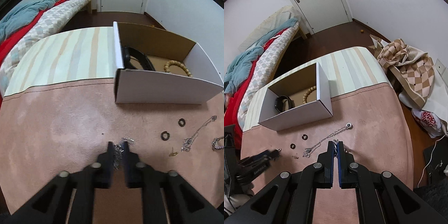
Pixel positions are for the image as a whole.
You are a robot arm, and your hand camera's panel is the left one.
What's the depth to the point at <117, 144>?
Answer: 13.0cm.
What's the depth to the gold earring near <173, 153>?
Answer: 12.5cm.
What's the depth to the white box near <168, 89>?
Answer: 11.4cm.
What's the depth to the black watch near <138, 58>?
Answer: 17.4cm.
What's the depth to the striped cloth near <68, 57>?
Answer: 18.6cm.
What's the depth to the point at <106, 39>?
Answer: 21.2cm.
